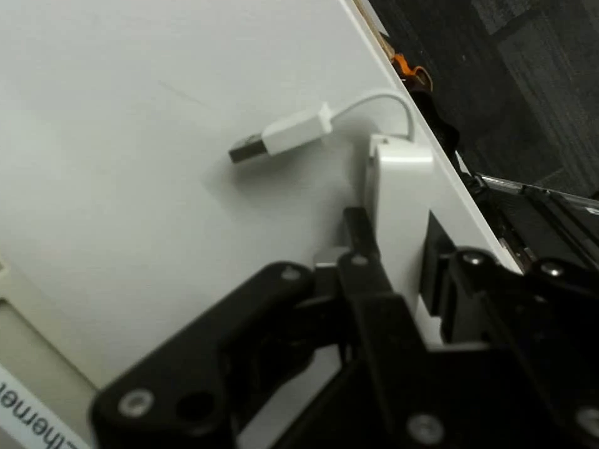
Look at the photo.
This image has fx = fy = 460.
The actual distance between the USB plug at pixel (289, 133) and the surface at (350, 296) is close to 60 mm.
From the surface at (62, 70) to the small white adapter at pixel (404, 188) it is 121 mm.
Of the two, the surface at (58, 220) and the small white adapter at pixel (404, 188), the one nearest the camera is the small white adapter at pixel (404, 188).
